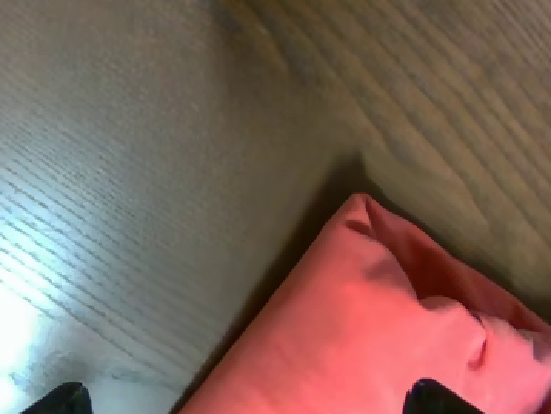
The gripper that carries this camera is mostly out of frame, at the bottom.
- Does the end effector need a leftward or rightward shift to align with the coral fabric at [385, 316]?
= right
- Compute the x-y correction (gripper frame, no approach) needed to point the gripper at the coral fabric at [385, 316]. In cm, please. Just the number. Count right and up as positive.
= (6.8, -7.6)
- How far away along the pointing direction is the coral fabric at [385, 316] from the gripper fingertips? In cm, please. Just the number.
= 13.4
